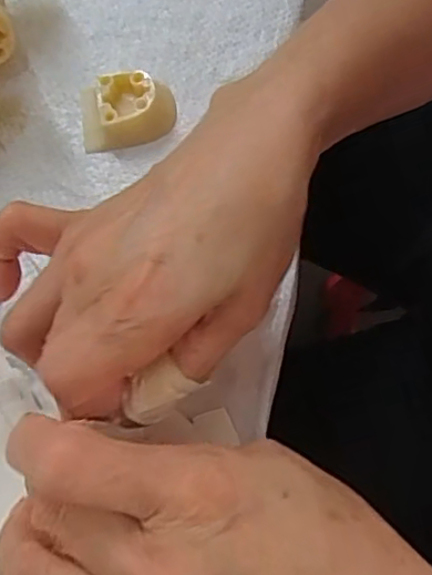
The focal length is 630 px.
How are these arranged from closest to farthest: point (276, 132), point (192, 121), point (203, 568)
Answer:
1. point (203, 568)
2. point (276, 132)
3. point (192, 121)

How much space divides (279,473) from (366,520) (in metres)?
0.030

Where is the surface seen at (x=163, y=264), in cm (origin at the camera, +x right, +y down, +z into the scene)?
(-1.6, -0.8, 19.4)

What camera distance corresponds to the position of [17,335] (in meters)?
0.231

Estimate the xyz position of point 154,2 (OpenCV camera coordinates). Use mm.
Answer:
(-35, -160, 339)

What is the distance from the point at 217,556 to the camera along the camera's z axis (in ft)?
0.583

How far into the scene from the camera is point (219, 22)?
13.14 inches

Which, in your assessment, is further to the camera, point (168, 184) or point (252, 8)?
point (252, 8)

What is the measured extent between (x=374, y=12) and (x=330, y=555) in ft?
0.618

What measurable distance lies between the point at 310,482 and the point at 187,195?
3.70 inches

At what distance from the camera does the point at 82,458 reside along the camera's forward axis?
181 millimetres

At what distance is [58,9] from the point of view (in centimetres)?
34.2

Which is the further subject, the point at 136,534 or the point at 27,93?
the point at 27,93

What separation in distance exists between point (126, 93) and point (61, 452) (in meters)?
0.193

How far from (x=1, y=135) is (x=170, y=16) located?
0.111m

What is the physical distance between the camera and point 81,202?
12.06 inches

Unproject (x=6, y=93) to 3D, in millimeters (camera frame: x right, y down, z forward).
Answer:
(-108, -101, 323)

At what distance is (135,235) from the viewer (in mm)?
201

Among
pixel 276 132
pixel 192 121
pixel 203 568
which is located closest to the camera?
pixel 203 568

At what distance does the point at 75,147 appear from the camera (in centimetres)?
31.5

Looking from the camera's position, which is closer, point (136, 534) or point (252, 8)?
point (136, 534)

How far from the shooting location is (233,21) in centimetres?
33.4

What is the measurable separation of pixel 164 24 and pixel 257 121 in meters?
0.156
